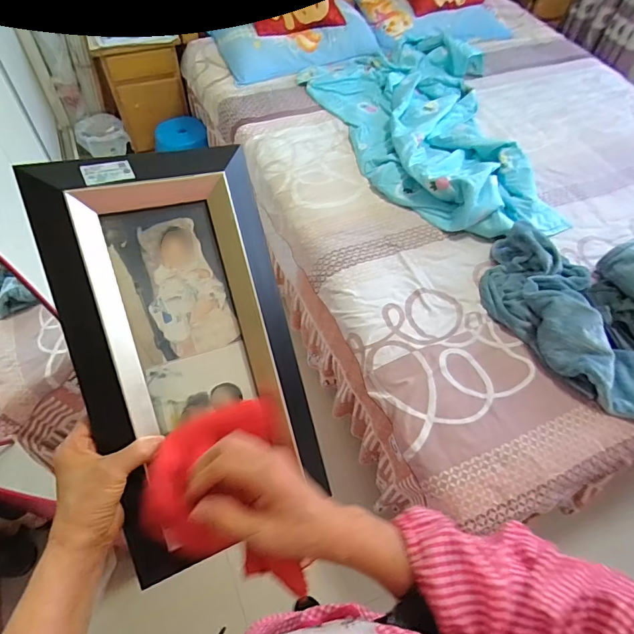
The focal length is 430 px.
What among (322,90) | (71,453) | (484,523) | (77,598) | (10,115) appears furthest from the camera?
(322,90)

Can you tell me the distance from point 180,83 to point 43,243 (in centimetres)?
201.5

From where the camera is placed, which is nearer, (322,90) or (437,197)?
(437,197)

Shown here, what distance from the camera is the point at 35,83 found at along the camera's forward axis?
2056 millimetres

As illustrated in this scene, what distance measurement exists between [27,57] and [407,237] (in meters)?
2.031

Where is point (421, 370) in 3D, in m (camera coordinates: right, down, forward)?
(0.251, 0.128, 1.029)

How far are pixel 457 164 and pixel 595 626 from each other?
1332 mm

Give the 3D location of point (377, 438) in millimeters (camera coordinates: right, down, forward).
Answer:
(162, 325, 1147)

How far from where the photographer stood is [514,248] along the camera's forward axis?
1.193 metres

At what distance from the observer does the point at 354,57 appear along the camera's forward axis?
1.890m

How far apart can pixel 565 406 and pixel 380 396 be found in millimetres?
433

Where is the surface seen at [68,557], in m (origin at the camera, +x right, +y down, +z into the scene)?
(-0.190, 0.184, 0.327)

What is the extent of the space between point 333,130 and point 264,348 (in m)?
1.383

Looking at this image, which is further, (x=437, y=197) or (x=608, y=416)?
(x=437, y=197)

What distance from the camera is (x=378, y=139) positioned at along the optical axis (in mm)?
1551

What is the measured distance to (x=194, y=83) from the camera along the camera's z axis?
1908 mm

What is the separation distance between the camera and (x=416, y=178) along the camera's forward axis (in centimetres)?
130.8

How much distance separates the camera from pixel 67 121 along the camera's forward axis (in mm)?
2200

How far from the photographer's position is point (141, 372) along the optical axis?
1.288 feet

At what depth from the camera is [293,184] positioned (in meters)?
1.448

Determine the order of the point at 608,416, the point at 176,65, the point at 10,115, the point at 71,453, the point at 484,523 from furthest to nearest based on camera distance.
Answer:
the point at 176,65, the point at 10,115, the point at 608,416, the point at 484,523, the point at 71,453

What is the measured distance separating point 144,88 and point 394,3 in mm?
1267

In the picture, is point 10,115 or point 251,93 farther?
point 251,93
